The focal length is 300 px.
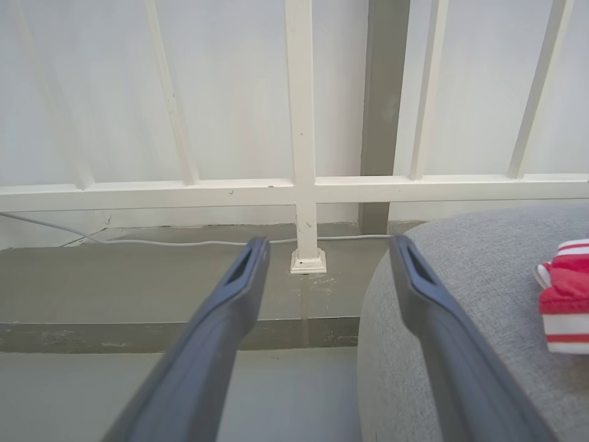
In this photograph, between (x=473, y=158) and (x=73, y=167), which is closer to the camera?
(x=73, y=167)

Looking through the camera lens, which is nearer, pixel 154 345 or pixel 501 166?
pixel 154 345

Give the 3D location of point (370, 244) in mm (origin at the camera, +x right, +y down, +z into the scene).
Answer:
(179, 54, 689)

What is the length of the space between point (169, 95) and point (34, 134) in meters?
0.535

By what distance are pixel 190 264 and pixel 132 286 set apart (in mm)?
114

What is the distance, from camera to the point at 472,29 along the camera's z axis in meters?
0.598

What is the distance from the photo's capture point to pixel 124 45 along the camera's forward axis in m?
0.672

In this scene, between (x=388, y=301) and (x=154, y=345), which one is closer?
(x=388, y=301)

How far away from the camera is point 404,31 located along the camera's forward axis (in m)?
0.580

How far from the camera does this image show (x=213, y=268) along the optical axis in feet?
2.116

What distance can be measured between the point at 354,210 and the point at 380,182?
300 mm

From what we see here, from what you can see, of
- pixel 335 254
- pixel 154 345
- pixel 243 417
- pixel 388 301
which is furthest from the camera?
pixel 335 254

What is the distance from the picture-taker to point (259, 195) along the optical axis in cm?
54.9

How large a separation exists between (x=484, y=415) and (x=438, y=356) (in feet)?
0.053

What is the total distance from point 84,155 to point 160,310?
1.015 ft

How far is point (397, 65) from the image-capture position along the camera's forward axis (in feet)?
2.002

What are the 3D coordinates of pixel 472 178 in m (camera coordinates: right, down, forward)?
(0.330, -0.078, 0.527)

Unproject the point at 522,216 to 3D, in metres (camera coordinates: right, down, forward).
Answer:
(0.189, -0.004, 0.232)

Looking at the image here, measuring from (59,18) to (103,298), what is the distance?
23.66 inches

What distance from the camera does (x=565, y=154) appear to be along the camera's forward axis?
72.0cm

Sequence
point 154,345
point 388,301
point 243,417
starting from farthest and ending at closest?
point 154,345 > point 243,417 > point 388,301

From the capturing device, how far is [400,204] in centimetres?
77.1

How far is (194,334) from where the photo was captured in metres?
0.071
